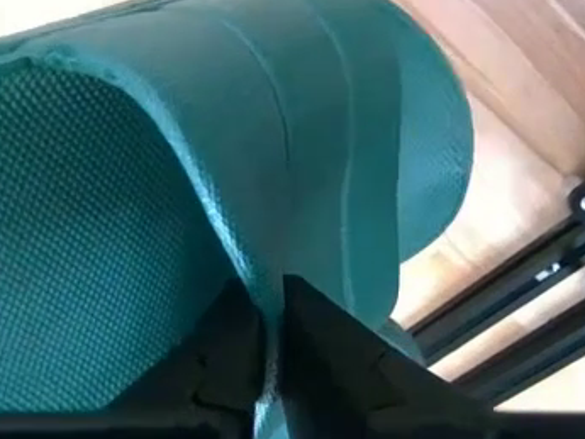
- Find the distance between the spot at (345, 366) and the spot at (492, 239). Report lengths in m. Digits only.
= 0.316
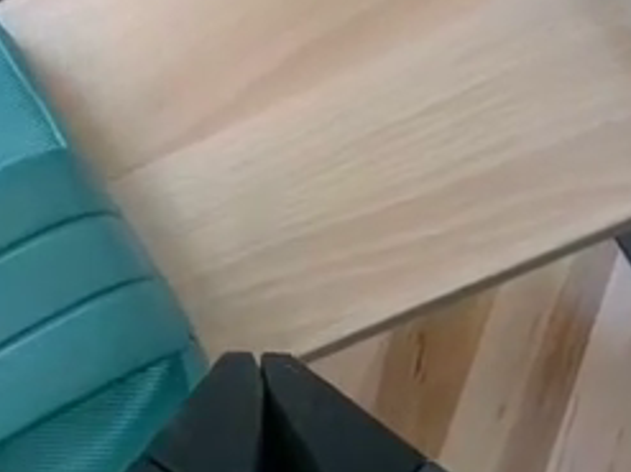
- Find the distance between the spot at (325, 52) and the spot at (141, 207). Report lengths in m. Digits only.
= 0.088
